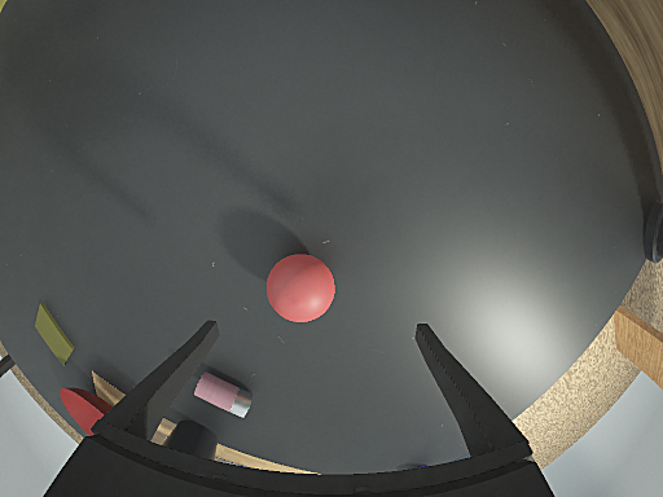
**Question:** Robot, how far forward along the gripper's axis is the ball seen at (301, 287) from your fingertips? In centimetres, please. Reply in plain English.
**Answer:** The forward distance from the fingertips along the approach axis to the ball seen at (301, 287) is 1.9 centimetres.

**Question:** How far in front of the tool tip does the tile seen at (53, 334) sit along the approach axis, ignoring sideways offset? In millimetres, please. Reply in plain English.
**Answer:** The approach depth from the fingertips to the tile seen at (53, 334) is about 48 millimetres.

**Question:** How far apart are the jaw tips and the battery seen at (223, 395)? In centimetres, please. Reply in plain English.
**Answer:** The distance from the fingertips to the battery seen at (223, 395) is 13.7 centimetres.

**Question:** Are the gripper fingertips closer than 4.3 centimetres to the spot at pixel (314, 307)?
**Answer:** Yes.

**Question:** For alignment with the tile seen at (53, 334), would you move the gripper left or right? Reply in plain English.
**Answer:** The side of the gripper that the tile seen at (53, 334) is on is the left.

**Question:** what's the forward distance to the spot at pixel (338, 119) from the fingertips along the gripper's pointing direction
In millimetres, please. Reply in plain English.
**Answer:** The approach depth from the fingertips to the spot at pixel (338, 119) is about 59 millimetres.

